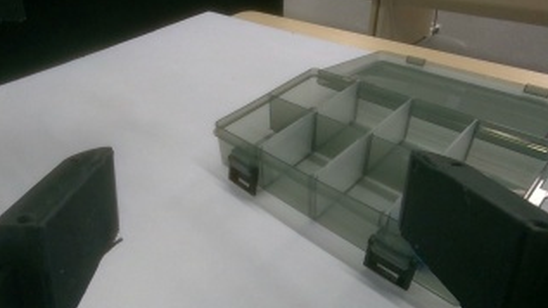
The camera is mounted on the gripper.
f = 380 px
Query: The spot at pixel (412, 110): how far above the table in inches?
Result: 1.3 in.
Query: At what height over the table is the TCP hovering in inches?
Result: 5.0 in.
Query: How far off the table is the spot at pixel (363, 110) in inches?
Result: 0.6 in.
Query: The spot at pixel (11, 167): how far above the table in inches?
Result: 0.0 in.
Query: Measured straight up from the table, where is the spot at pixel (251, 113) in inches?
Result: 1.3 in.
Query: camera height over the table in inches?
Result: 7.8 in.
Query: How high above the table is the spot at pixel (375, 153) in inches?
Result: 1.1 in.
